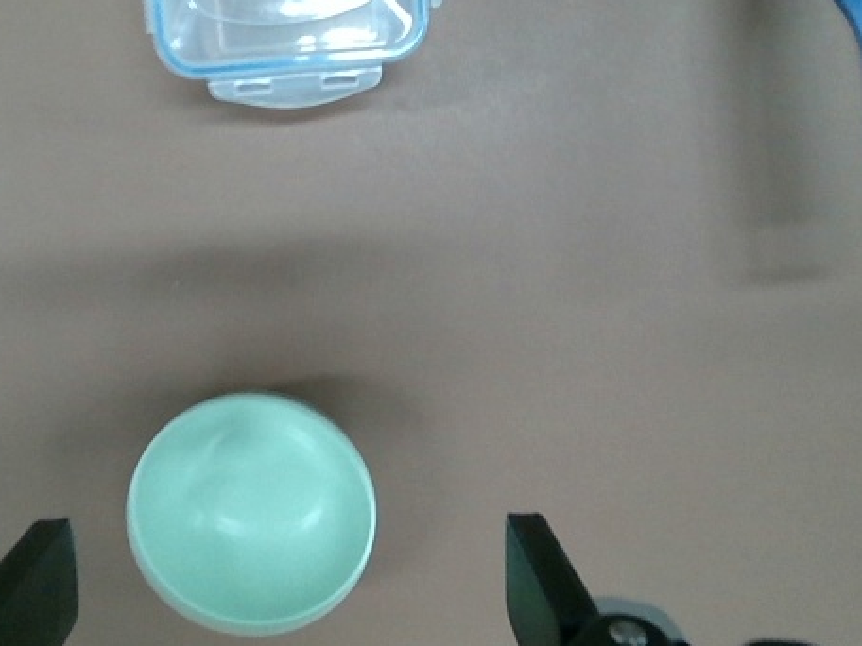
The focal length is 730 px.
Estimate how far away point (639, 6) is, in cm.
39.7
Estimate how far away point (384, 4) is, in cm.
33.6
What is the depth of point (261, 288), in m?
0.425
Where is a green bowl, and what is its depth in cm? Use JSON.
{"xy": [252, 501], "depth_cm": 43.4}
